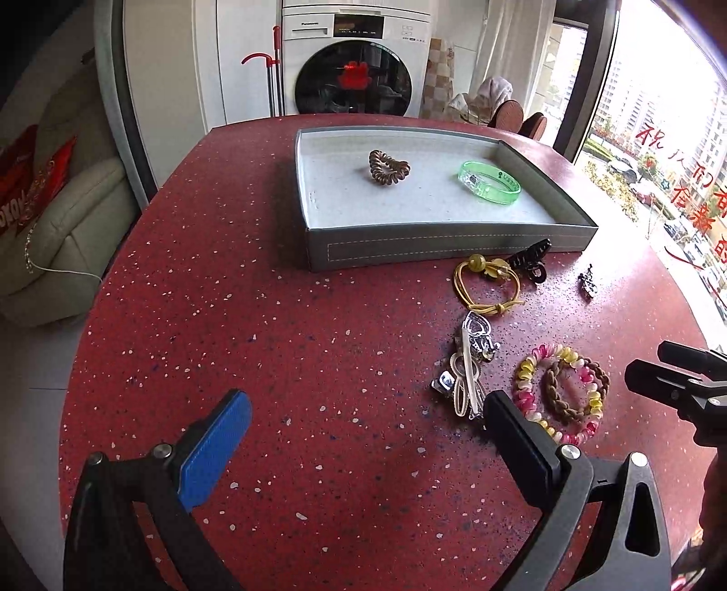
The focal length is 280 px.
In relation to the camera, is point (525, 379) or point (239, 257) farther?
point (239, 257)

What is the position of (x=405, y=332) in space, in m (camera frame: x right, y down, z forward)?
(0.023, 0.013, 0.165)

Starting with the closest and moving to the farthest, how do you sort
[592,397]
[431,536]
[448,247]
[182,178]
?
[431,536] < [592,397] < [448,247] < [182,178]

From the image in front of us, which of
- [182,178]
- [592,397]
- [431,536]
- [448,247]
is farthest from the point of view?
[182,178]

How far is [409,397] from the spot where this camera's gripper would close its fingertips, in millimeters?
28

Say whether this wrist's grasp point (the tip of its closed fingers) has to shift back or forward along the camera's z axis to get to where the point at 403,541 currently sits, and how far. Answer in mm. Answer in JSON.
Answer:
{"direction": "back", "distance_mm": 33}

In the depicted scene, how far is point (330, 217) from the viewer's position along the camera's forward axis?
0.729ft

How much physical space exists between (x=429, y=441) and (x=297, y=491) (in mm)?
70

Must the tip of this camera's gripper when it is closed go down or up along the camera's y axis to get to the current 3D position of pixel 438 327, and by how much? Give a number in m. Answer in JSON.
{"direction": "up", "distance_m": 0.025}

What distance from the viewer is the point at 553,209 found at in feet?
0.87

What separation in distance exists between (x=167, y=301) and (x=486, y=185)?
0.31 metres

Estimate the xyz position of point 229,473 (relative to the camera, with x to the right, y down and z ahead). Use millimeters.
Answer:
(-69, 81, 111)

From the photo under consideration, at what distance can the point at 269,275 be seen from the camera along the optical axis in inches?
7.31

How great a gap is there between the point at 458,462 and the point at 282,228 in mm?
207

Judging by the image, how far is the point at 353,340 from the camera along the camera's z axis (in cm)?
16.1

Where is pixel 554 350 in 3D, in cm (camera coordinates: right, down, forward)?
(12.2, 2.6, 15.2)

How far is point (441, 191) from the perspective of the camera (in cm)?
25.9

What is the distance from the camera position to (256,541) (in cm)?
9.2

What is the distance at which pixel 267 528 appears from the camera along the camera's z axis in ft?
0.32

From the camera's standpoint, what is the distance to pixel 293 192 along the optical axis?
0.25 m

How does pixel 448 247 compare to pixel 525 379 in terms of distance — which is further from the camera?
pixel 448 247

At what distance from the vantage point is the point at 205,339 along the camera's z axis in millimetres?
154

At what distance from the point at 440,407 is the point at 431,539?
71 mm

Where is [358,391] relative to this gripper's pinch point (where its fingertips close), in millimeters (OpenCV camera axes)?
(-4, 7, 12)

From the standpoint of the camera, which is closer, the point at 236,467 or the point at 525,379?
the point at 236,467

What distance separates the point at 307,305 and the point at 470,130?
19.51 inches

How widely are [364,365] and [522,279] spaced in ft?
0.48
